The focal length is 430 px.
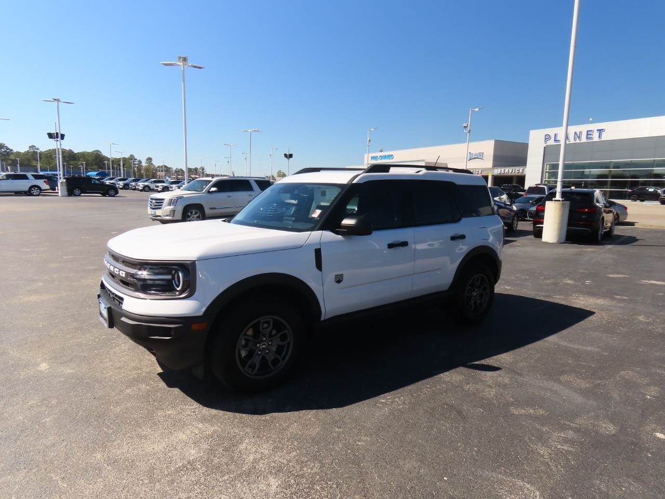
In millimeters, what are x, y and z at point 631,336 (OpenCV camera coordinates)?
(3666, 1067, 5242)

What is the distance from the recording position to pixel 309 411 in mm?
3357

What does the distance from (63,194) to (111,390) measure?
3904 cm

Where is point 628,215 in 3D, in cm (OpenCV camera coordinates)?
(1780, -201, 2567)

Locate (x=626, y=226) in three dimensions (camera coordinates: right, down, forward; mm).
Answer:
(13952, -1071, 20266)

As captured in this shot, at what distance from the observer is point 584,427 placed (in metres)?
3.22

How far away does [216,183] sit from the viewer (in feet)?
52.0

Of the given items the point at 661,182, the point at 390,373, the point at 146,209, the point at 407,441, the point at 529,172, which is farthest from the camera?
the point at 529,172

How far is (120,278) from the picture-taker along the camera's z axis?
3.56 m

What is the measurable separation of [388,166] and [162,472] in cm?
359

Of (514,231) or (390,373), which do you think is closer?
(390,373)

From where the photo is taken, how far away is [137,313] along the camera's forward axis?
3232mm

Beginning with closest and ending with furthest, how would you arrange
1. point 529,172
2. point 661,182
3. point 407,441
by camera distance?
point 407,441 < point 661,182 < point 529,172

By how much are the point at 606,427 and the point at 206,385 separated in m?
3.24

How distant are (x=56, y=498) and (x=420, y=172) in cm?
427

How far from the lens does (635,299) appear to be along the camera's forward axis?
23.0 feet

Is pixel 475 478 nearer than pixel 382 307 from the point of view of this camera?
Yes

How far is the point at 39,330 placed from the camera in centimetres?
501

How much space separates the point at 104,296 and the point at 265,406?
1718 mm

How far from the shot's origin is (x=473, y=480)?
2617 millimetres

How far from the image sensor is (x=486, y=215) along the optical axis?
18.6 ft

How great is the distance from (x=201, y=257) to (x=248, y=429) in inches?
51.5

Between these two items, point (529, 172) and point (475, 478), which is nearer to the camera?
point (475, 478)
